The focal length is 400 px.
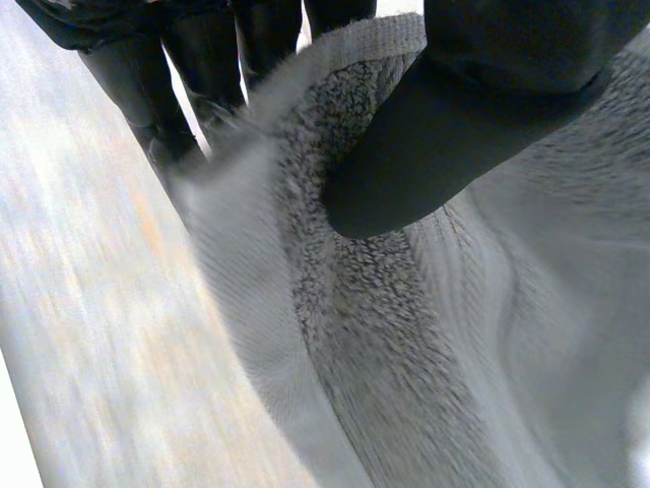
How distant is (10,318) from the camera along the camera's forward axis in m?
0.52

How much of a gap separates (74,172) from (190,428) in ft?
1.29

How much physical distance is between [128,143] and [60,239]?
165 millimetres

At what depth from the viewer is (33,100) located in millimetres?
577

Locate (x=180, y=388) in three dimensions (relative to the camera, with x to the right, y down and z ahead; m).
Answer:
(-0.194, 0.188, 0.527)

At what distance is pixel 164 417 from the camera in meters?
0.52

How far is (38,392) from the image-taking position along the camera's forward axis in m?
0.51

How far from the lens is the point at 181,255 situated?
561 mm

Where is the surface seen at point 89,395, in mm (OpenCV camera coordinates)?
(-307, 193, 514)

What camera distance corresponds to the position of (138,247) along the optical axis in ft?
1.83

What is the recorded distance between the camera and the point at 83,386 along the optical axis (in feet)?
1.69

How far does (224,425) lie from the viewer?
20.67 inches

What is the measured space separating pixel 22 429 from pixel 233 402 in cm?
26.1

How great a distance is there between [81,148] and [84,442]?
15.77 inches

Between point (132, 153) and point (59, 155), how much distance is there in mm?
101

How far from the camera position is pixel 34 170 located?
22.05 inches

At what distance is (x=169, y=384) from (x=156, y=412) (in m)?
0.04

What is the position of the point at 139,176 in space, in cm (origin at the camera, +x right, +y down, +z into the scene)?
(-27.0, -10.3, 57.5)
